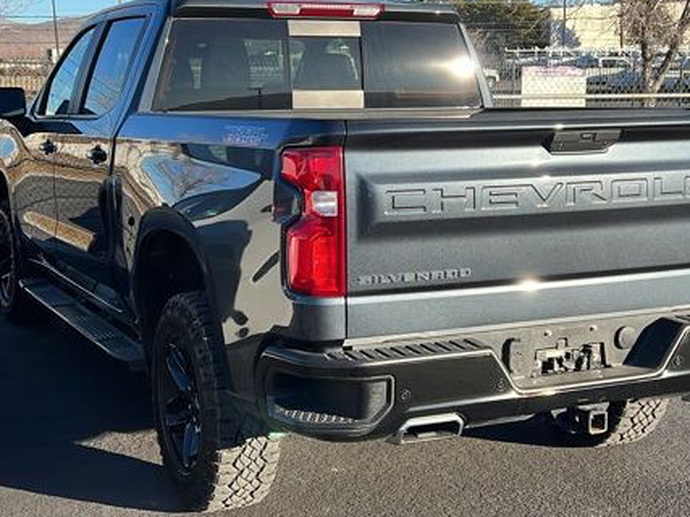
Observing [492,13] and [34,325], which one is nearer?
[34,325]

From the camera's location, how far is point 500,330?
345cm

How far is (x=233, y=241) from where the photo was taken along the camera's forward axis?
141 inches

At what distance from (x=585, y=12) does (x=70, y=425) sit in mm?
25747

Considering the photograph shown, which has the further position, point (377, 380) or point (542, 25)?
point (542, 25)

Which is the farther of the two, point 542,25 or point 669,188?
point 542,25

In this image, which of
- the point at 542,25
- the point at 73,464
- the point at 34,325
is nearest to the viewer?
the point at 73,464

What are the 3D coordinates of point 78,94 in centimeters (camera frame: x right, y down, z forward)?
(-152, -93, 588)

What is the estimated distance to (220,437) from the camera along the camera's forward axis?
3829 mm

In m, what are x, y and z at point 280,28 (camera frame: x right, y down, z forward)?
(-0.32, -1.14, 5.08)

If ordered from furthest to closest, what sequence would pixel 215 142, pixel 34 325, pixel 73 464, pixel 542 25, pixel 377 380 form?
1. pixel 542 25
2. pixel 34 325
3. pixel 73 464
4. pixel 215 142
5. pixel 377 380

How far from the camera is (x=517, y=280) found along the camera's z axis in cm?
348

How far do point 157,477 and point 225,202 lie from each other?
5.13ft

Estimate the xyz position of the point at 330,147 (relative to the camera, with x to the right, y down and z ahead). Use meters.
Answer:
(-0.05, -0.34, 3.20)

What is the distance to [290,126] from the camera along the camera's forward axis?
10.8 ft

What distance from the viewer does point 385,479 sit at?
14.9 ft

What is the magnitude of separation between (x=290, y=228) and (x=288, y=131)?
1.02 feet

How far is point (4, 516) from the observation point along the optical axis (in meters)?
4.22

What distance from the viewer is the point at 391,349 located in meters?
3.30

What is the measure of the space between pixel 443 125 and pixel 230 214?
83 centimetres

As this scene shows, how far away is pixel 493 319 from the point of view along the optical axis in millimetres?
3447

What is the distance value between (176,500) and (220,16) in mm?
2258

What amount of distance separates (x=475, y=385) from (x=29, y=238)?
13.5ft
